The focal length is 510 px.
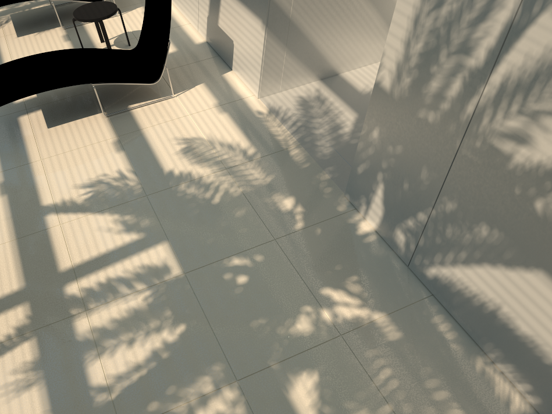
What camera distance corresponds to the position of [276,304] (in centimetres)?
384

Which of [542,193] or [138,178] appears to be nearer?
[542,193]

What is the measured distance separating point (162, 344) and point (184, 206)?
1543mm

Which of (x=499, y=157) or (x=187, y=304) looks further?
(x=187, y=304)

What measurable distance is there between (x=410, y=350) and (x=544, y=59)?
75.5 inches

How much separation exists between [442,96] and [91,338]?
3.01m

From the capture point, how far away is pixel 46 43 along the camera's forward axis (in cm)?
764

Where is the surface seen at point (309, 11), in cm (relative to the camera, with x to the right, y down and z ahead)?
(36, -202, 583)

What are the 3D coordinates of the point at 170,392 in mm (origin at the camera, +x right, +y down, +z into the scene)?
(-723, 1254, 3311)

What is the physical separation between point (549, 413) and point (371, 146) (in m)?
2.38

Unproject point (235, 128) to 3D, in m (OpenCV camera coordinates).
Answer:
(-0.43, -0.83, 5.72)

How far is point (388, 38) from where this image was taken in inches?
156

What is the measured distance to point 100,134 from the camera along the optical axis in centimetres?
581

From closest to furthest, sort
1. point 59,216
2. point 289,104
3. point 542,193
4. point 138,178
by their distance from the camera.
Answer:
point 542,193 < point 59,216 < point 138,178 < point 289,104

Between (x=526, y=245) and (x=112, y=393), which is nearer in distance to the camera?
(x=526, y=245)

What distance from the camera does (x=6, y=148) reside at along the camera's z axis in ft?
18.8

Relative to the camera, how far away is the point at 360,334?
3.57 metres

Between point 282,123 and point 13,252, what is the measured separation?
2975 mm

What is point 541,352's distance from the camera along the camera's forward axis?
297 cm

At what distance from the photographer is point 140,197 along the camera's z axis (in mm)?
4936

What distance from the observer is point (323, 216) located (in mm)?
4558

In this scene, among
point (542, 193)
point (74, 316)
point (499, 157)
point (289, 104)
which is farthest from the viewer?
point (289, 104)

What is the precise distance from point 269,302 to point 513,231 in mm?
1777
